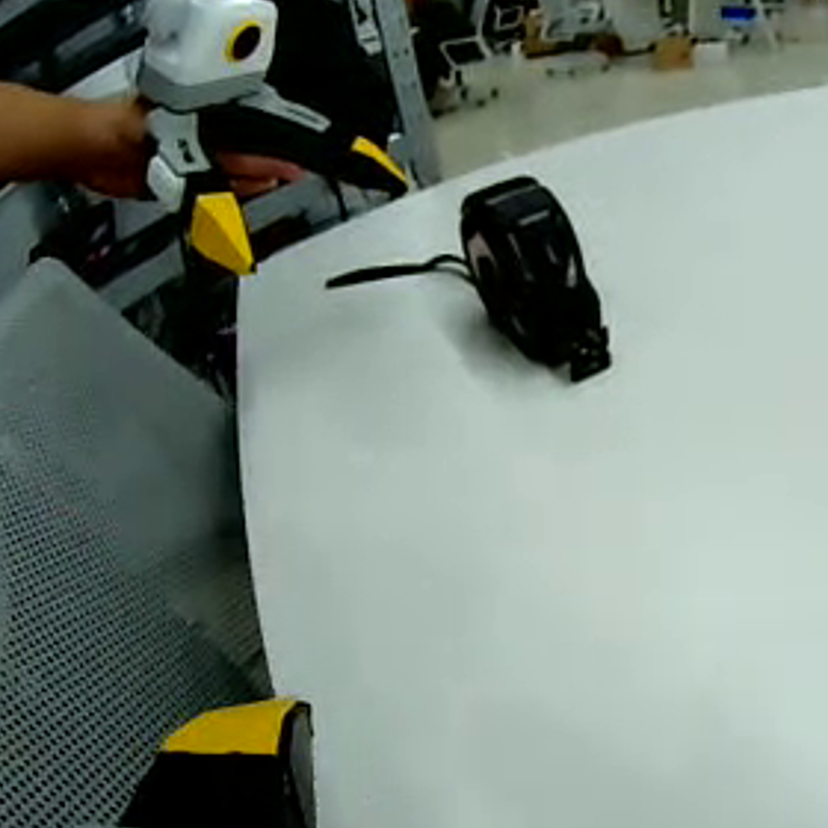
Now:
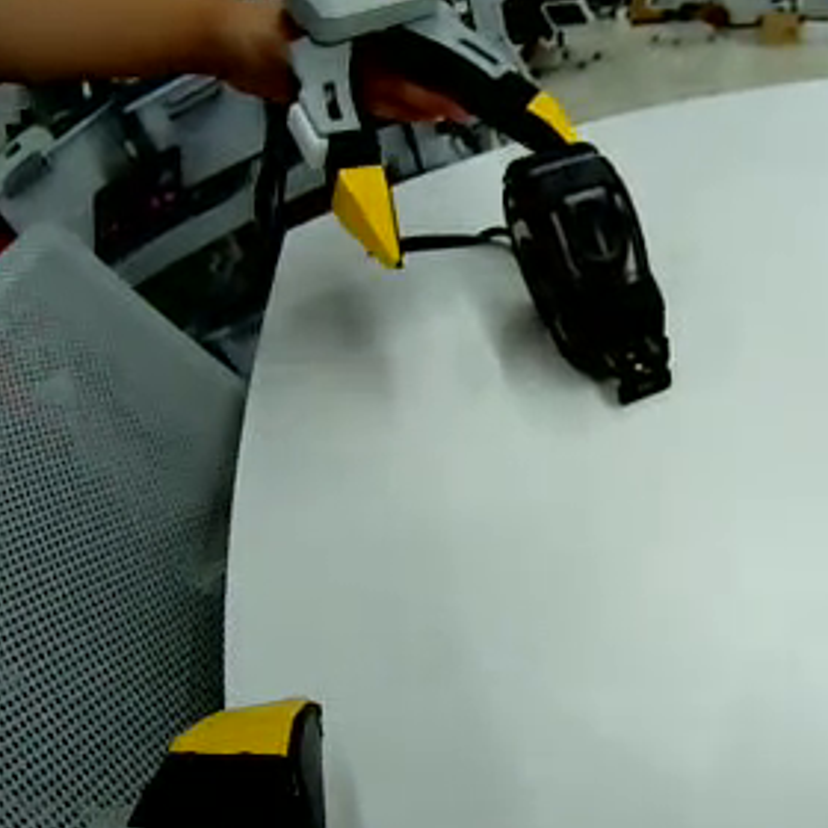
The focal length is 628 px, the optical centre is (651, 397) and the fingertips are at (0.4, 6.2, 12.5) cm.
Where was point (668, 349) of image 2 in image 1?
[607, 337]
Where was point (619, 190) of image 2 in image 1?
[559, 213]
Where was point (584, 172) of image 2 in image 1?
[530, 200]
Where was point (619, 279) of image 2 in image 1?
[563, 284]
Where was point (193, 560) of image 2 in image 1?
[203, 557]
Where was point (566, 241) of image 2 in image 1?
[522, 255]
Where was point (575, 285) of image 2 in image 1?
[530, 289]
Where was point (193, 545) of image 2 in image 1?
[201, 545]
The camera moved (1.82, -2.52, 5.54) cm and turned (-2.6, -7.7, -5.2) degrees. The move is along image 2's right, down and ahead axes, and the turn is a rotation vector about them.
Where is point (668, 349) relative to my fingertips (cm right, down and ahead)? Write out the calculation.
In image 1: (607, 337)
Lens distortion: small
Without the rotation = (607, 337) rotated by (2.6, 7.7, 5.2) degrees = (698, 308)
Disparity in y = 308 - 349 = -41 px
Pixels from centre = 308 - 397 = -89 px
Depth = (focal length · move down - pixels from centre · move ahead) / disparity = (628 · (-2.52) - (-89) · 5.54) / (-41) = (-1582.56 - (-493.06)) / (-41) = -1089.5 / (-41) = 26.6 cm
Right of the camera = (x - centre x) · depth / focal length = (668 - 651) · 26.6 / 628 = 0.7 cm
Down from the camera = (y - centre y) · depth / focal length = (349 - 397) · 26.6 / 628 = -2.0 cm
Offset = (right, down, depth) - fingertips = (0.7, -2.0, 26.6) - (0.4, 6.2, 12.5) = (0.3, -8.2, 14.1) cm
If I closed now, would that point be between the fingertips? no
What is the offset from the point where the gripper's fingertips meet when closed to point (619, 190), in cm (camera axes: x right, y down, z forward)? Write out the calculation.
In image 1: (559, 213)
Lens distortion: small
Without the rotation = (559, 213) rotated by (2.6, 7.7, 5.2) degrees = (662, 180)
Disparity in x = 662 - 619 = 43 px
Pixels from centre = 662 - 651 = 11 px
Depth = (focal length · move right - pixels from centre · move ahead) / disparity = (628 · 1.82 - 11 · 5.54) / 43 = (1142.96 - 60.94) / 43 = 1082.02 / 43 = 25.2 cm
Right of the camera ≈ -1.3 cm
Down from the camera ≈ -8.6 cm
Offset = (right, down, depth) - fingertips = (-1.3, -8.6, 25.2) - (0.4, 6.2, 12.5) = (-1.7, -14.8, 12.7) cm
If I closed now, would that point be between the fingertips? no
